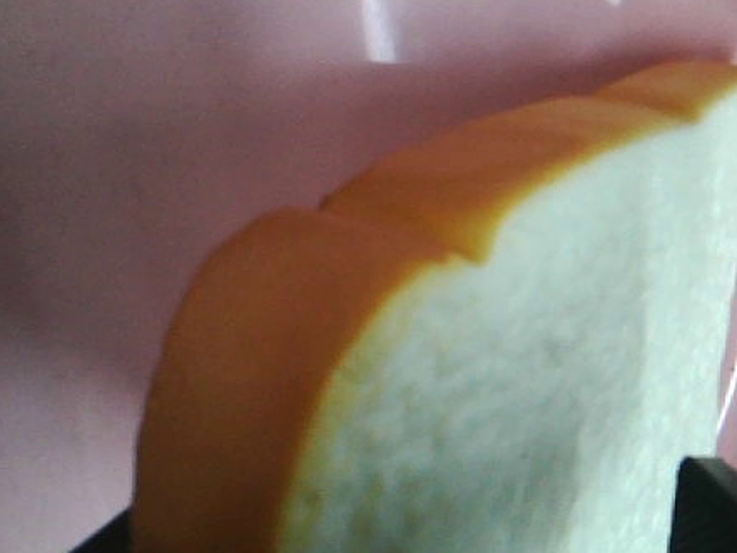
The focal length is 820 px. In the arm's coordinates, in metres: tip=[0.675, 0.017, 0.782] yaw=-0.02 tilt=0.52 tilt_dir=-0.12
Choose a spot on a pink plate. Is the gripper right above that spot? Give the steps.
Pink plate: at (127, 96)
Spot straight below the gripper: (329, 390)
Gap right in the image ~ -0.029 m
Gap up in the image ~ 0.056 m
Image right, in the arm's axes = (cos(yaw), sin(yaw)) = (cos(-0.02), sin(-0.02)) = (1.000, -0.020)
Image up, in the arm's axes = (-sin(yaw), cos(yaw)) = (0.020, 1.000)
Move = gap right * image right + gap up * image up = -0.029 * (1.000, -0.020) + 0.056 * (0.020, 1.000) = (-0.028, 0.057) m
Target = tip + move = (0.675, 0.017) + (-0.028, 0.057) = (0.647, 0.074) m
Distance to move = sqrt((-0.028)**2 + 0.057**2) = 0.064 m
Lined up (within 0.02 m)? 0.064 >= 0.02, so no
